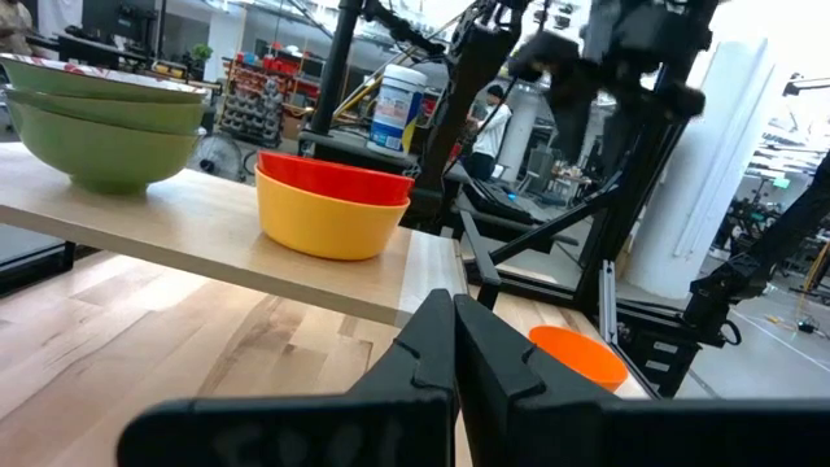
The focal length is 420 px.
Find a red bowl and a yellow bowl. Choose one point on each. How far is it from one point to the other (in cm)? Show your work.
Red bowl: at (335, 180), depth ≈ 32.2 cm
Yellow bowl: at (335, 228), depth ≈ 27.8 cm
Offset across the image ≈ 3.9 cm
Depth offset = 32.2 - 27.8 = 4.4 cm
Straight-line distance = sqrt(offset across the image^2 + depth offset^2) = sqrt(3.9^2 + 4.4^2) = 5.9 cm
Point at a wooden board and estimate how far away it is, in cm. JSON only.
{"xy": [186, 227], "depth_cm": 28.3}
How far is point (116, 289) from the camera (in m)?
0.43
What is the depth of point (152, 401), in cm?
30.8
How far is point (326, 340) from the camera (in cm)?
44.9
